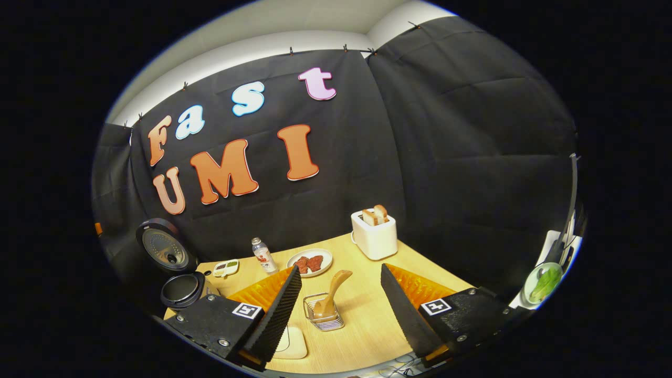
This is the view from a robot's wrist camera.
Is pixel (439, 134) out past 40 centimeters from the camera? yes
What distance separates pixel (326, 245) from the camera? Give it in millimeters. Looks like 773 millimeters.
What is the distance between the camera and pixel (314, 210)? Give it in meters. I'd say 0.840 meters.
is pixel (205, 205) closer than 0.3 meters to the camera no
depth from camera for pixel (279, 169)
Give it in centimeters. Roughly 77.3 centimeters.
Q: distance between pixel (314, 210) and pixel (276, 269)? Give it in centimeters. About 37.9 centimeters apart.
